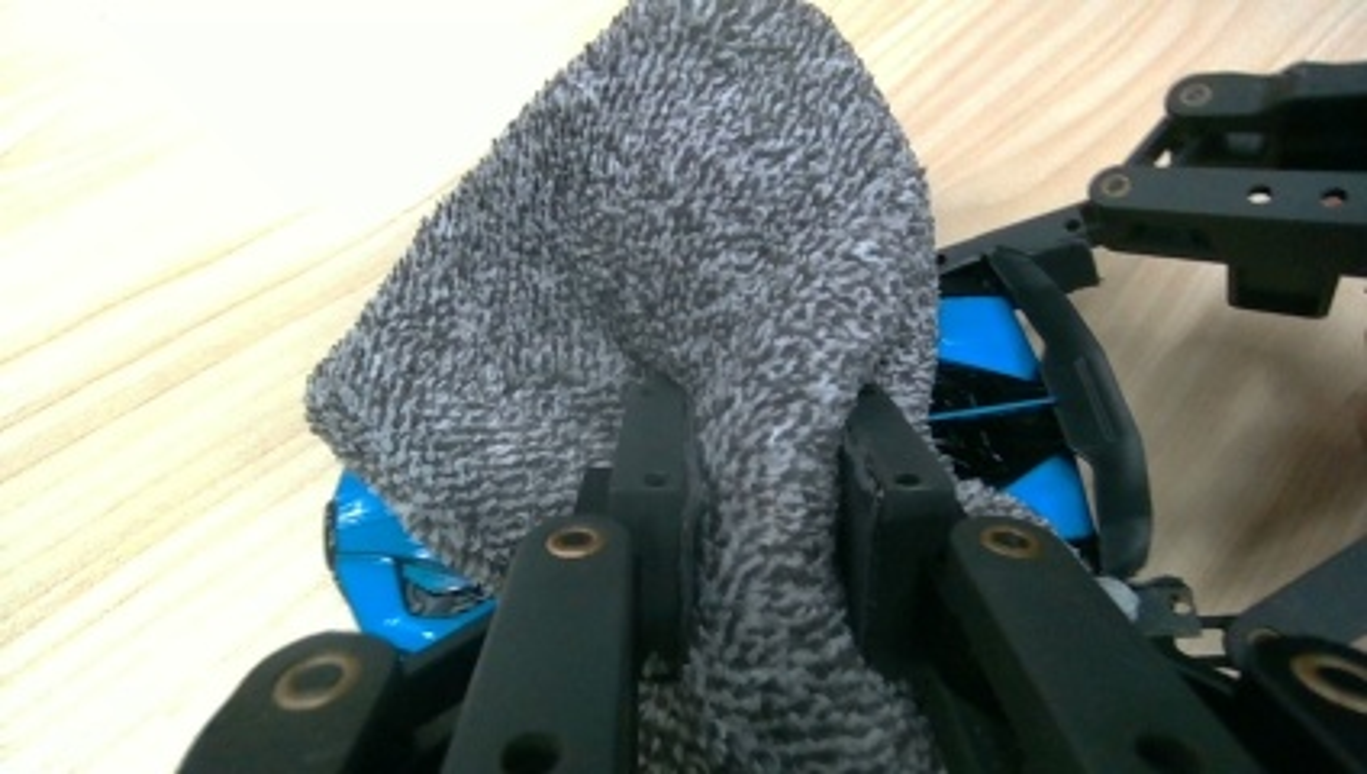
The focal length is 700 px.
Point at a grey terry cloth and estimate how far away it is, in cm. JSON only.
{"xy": [678, 243], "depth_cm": 9.5}
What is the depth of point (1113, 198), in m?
0.14
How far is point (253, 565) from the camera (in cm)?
13.8
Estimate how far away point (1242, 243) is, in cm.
13.3
